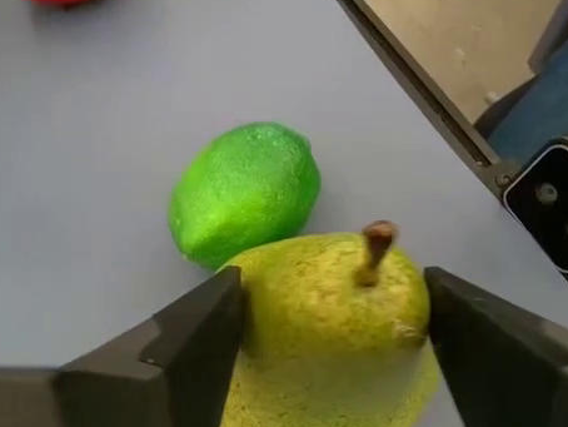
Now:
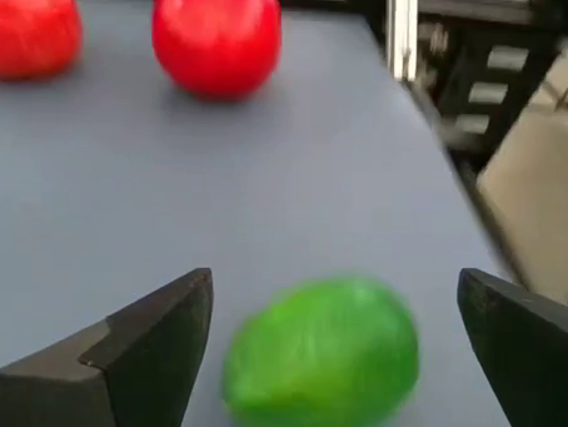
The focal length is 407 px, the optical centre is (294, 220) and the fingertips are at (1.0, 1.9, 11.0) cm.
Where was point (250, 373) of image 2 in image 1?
[188, 224]
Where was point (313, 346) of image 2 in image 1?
[227, 185]
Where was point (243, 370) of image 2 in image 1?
[182, 224]
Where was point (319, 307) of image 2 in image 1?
[226, 156]
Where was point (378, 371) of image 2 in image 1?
[287, 186]
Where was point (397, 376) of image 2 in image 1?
[304, 185]
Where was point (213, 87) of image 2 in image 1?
out of view
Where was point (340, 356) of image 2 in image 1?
[253, 185]
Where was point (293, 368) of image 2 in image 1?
[217, 208]
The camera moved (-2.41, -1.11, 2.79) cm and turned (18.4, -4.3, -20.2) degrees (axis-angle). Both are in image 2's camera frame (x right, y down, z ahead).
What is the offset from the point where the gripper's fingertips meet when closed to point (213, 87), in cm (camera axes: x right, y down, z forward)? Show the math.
In image 1: out of view, so can't triangulate
Depth by eye ~ 24.7 cm
Right of the camera ~ -5.0 cm
Down from the camera ~ -8.2 cm
From the fingertips = (right, down, depth) - fingertips = (-5.0, -8.2, 24.7) - (1.0, 1.9, 11.0) = (-6.0, -10.1, 13.7) cm
If I closed now, would that point be between the fingertips? no
